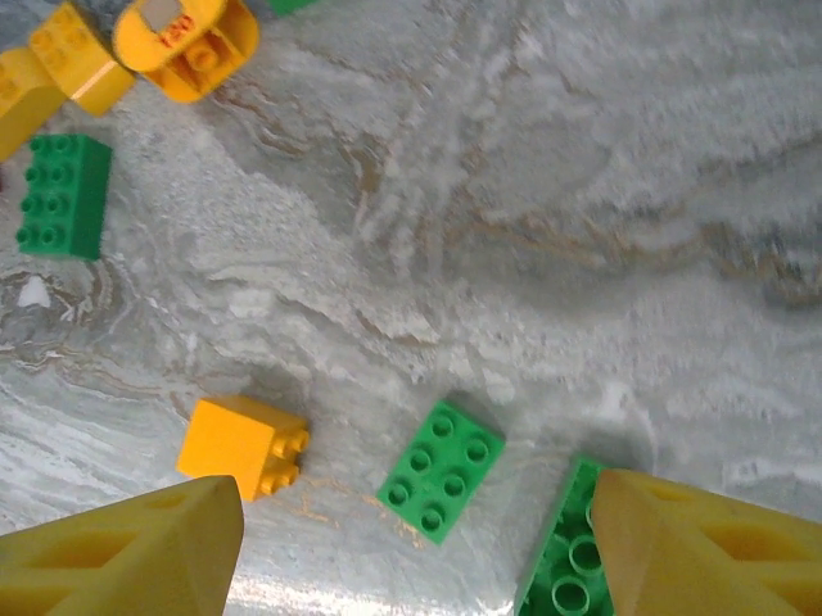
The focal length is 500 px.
What three-part shift, in the hand's frame, reaches the green brick seen at [563, 584] (cm)?
Answer:
5.5 right, 9.9 down and 5.3 forward
Does the orange brick seen at [240, 436] appear on the right-hand side relative to the gripper?
Answer:
No
How far does the green lego seen at [452, 452] sit to either side of the jaws (cm)?
Answer:
1.5 right
